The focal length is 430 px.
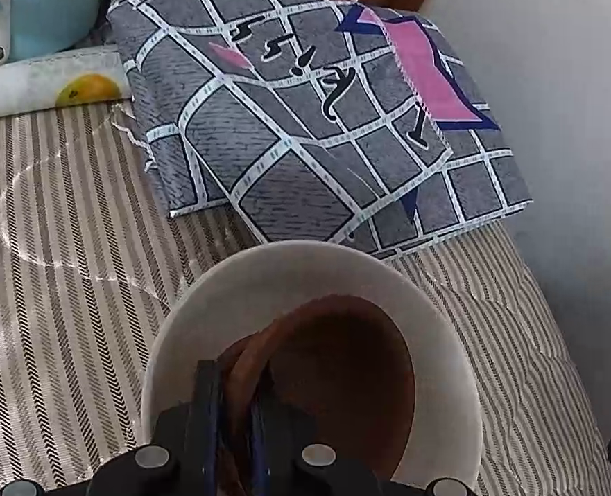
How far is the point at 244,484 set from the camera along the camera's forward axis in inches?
3.85

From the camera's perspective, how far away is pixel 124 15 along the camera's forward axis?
0.185 m

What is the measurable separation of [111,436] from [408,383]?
112 mm

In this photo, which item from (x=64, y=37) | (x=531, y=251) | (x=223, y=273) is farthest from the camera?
(x=531, y=251)

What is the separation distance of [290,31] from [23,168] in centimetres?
17.1

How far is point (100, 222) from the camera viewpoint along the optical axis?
0.189 metres

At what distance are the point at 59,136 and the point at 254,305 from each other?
155 mm

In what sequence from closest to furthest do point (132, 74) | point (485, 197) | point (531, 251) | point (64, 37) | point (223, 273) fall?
point (223, 273) → point (132, 74) → point (64, 37) → point (485, 197) → point (531, 251)

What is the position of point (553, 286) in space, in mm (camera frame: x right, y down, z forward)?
(276, 38, 413)

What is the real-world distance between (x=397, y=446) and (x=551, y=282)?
37.4 centimetres

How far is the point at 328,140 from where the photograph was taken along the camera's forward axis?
0.221 metres

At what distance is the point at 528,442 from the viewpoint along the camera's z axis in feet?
0.741

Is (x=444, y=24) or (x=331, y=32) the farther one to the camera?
(x=444, y=24)

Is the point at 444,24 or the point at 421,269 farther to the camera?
the point at 444,24

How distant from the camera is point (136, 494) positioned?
6.1 centimetres

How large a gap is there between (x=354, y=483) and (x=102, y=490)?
0.046 metres

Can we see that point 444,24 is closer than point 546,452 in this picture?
No

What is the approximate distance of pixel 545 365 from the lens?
269 mm

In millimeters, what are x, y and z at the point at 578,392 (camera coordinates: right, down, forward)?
(222, 108, 274)

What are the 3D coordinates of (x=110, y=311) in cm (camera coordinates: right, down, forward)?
(-8.3, 2.7, 16.8)

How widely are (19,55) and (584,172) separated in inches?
19.11

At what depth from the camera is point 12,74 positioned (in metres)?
0.179

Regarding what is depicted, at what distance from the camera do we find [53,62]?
193 millimetres
